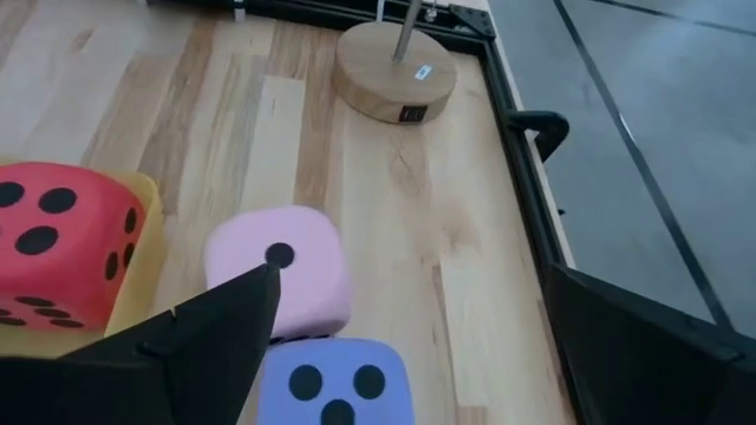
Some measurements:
- To nest the red die at (72, 214) onto the purple die at (334, 378), which horizontal direction must the red die at (72, 214) move as the camera sees it: left or right?
1: left
2: right
- 2: right
- Is it accurate to tell a viewer of this photo that the red die at (72, 214) sits on the right side of the pink die at (287, 236)?
1: no
2: yes
- 1: no
- Which has less clearance from the photo's bottom edge, the pink die at (287, 236) or the purple die at (334, 378)?
1: the pink die
2: the purple die
- 2: the purple die
- If the picture were mirrored top-to-bottom, would the red die at (72, 214) then sit nearer the top edge than the purple die at (334, 378)?
1: no
2: yes
- 1: no
